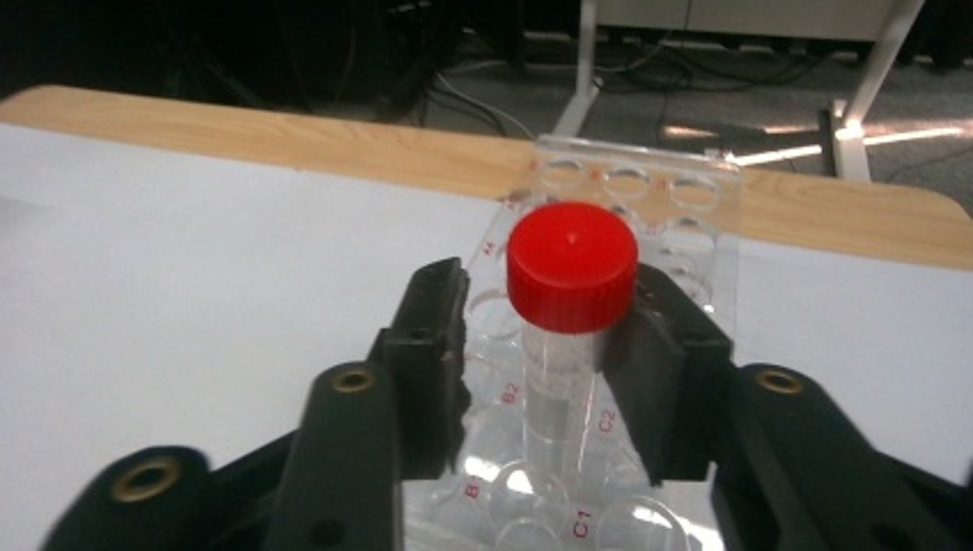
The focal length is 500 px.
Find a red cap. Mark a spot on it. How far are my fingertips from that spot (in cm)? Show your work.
Where the fingertips would meet: at (525, 303), depth ≈ 11.2 cm
Red cap: at (572, 249), depth ≈ 6.6 cm
Ahead = object depth - fingertip depth = 6.6 - 11.2 = -4.6 cm
Right of the fingertips ≈ 0.3 cm
Down from the fingertips ≈ -1.0 cm
Total distance = √(ahead² + right² + down²) = √((-4.6)² + 0.3² + (-1.0)²) = 4.7 cm
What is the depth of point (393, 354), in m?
0.074
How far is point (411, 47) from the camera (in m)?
1.670
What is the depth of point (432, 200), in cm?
29.7
